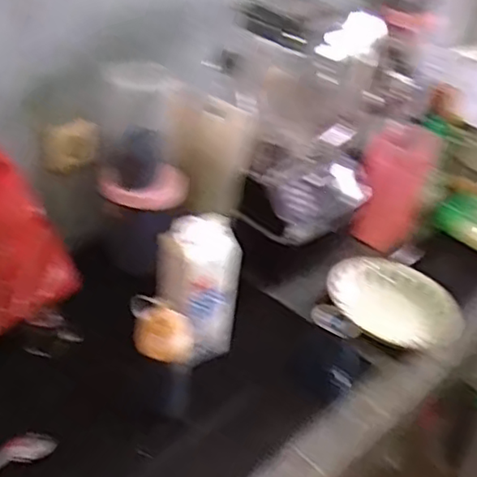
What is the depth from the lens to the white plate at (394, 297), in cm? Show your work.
Edge pixels: (329, 270), (456, 337)
Real size parallel to the image plane ≈ 25.7 cm
Size in the image = √((456 − 329)² + (337 − 270)²) = 144 px
Focal length ≈ 620 px
Depth = focal length × real size ÷ size in the image = 620 × 25.7 ÷ 144 = 110.7 cm
